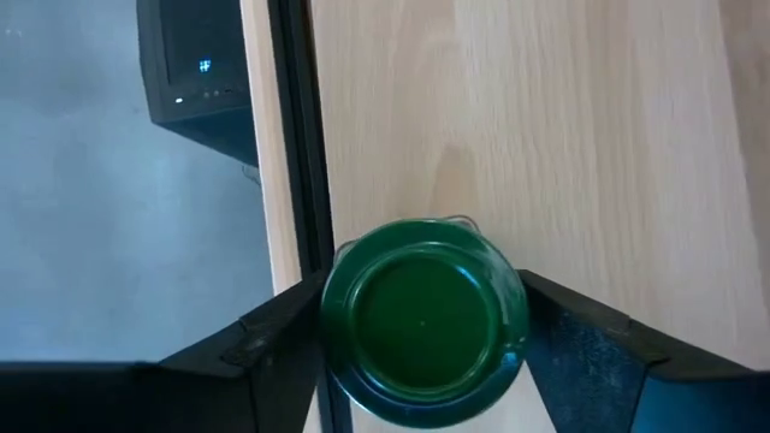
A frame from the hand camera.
Q1. Quick one: depth of the spice jar?
A1. about 7.5 cm

